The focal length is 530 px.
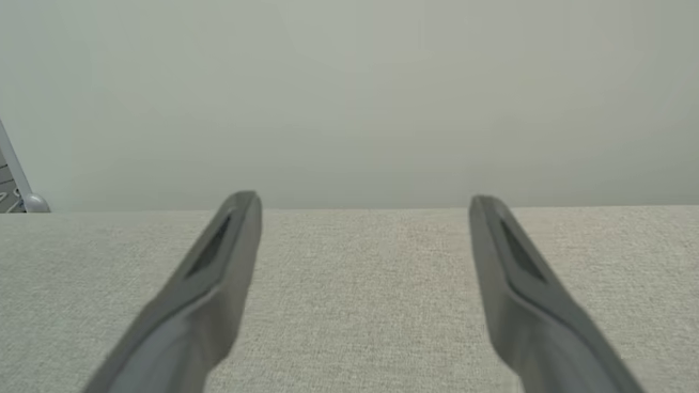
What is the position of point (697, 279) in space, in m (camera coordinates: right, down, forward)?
(0.226, 0.054, 0.341)

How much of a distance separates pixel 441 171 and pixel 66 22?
55.0 cm

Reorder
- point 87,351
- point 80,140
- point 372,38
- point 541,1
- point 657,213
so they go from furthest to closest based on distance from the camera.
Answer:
1. point 80,140
2. point 372,38
3. point 541,1
4. point 657,213
5. point 87,351

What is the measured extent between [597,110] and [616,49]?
7.0 cm

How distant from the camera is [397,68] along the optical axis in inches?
24.25

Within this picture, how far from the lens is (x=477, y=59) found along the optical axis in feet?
1.923

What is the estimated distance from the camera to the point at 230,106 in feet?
2.295

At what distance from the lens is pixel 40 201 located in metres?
0.894

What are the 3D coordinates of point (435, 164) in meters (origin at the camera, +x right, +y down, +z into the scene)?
(0.110, -0.041, 0.668)

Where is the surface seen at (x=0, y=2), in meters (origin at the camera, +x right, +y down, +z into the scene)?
(-0.496, -0.275, 0.709)

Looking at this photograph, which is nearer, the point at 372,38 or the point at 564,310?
the point at 564,310

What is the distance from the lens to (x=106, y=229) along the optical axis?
1.631 feet

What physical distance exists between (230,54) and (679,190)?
568 mm

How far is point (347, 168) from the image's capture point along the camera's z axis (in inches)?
27.66

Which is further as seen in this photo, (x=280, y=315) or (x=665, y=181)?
(x=665, y=181)

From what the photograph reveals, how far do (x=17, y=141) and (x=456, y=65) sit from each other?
0.712m

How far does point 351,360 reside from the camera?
304 millimetres

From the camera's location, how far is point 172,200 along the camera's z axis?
814 mm

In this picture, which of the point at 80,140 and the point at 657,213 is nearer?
the point at 657,213

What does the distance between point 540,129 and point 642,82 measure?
117 millimetres

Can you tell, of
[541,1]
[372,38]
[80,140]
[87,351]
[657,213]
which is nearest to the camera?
[87,351]

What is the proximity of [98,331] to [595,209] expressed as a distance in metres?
0.397

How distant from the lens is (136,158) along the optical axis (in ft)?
2.589
